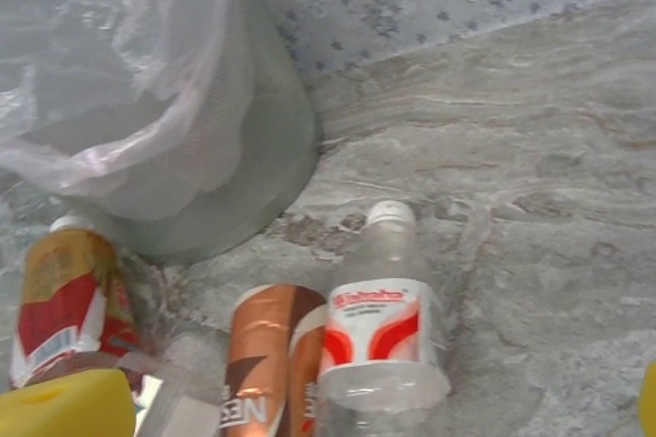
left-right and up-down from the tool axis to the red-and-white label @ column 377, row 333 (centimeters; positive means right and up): -0.2, -9.9
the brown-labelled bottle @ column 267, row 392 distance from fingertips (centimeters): 18.7
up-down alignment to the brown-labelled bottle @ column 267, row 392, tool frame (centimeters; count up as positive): -12.9
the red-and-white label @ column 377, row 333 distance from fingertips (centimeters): 16.6
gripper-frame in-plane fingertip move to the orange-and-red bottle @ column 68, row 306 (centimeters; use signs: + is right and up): -20.9, -14.3
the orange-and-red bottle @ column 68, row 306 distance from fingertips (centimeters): 32.9
